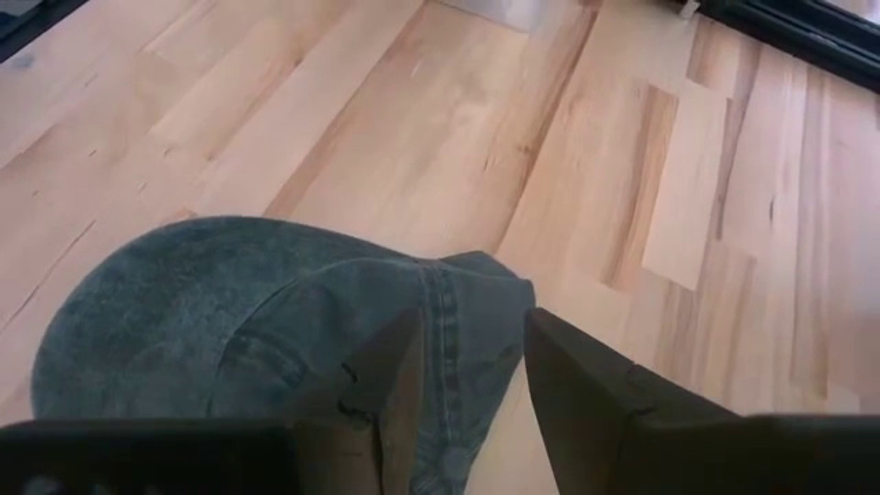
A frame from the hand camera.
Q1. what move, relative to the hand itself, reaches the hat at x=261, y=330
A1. Left: 9.0 cm, down: 4.9 cm, forward: 8.0 cm

